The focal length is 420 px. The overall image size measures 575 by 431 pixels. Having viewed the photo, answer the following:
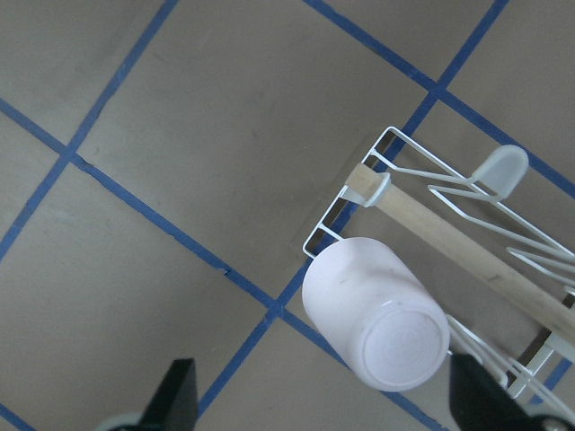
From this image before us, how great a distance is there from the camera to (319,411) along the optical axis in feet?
1.262

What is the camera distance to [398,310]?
0.714 feet

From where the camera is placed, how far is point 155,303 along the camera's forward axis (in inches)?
15.25

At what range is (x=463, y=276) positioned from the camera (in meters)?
0.371

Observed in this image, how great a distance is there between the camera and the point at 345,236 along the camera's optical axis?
14.78 inches

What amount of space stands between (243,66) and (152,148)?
11.0 cm

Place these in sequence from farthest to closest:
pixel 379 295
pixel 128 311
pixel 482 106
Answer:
pixel 128 311
pixel 482 106
pixel 379 295

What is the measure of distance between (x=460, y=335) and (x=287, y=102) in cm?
25.9

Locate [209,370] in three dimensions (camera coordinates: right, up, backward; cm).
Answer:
(-7.4, -14.4, -38.8)

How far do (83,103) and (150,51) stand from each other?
0.256 ft

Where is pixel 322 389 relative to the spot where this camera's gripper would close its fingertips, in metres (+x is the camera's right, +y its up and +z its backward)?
(0.018, -0.102, -0.224)

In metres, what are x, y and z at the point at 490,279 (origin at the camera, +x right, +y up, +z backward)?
(0.096, -0.031, -0.200)

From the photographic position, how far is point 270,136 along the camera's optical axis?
0.374 metres

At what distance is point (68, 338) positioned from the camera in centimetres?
39.3

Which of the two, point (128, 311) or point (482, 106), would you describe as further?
point (128, 311)

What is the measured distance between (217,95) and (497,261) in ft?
0.894

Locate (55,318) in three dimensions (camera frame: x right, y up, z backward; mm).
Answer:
(-220, -97, -393)

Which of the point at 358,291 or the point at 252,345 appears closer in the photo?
the point at 358,291

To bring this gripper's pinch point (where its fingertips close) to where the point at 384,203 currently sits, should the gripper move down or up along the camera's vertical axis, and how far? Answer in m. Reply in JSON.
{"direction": "up", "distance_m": 0.063}

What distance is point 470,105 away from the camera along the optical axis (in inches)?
14.33

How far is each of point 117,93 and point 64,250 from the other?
15.3 cm

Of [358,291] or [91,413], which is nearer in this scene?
[358,291]

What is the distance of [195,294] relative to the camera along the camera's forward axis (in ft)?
1.263

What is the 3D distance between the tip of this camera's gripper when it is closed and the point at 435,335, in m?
0.093

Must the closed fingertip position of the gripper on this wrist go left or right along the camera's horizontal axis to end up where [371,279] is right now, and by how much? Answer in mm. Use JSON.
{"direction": "right", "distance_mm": 35}

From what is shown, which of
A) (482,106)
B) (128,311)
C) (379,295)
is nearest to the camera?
(379,295)

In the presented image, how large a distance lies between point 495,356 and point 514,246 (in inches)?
3.89
